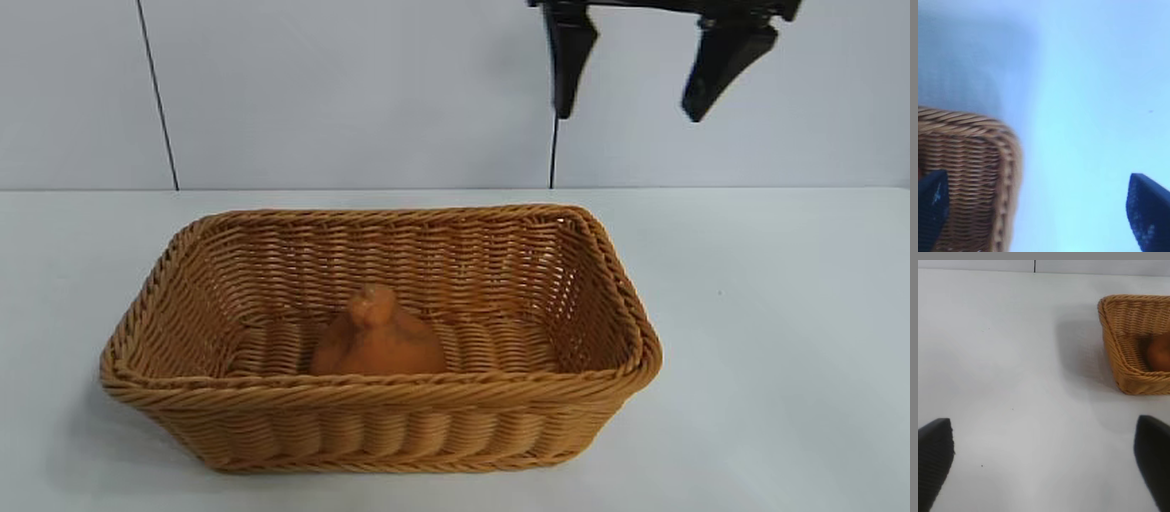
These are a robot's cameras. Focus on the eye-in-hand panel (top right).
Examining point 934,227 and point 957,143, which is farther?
point 957,143

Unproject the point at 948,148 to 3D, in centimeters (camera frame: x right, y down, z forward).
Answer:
(-10.2, 2.4, 28.9)

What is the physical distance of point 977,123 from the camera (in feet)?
0.664

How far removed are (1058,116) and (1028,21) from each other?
0.105 metres

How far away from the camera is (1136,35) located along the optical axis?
281mm

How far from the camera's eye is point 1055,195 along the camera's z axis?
0.988ft

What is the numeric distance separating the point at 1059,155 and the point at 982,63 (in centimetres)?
12.8

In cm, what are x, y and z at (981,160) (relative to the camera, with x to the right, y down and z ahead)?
(-6.8, 3.7, 29.0)

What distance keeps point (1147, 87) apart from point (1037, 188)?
0.160 metres

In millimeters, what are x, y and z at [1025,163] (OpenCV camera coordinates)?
(-20, 41, 297)

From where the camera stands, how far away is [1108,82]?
0.286 m

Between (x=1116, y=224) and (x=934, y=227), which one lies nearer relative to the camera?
(x=934, y=227)

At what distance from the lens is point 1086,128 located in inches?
11.50

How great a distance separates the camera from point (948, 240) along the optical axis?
303 millimetres

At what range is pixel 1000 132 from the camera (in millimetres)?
201

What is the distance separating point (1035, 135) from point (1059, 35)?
0.356 ft

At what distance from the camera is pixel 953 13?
10.97 inches

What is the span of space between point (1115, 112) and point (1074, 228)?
13.7cm

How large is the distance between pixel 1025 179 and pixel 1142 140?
134mm

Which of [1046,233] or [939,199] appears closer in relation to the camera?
[939,199]

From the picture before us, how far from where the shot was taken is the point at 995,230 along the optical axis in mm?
288
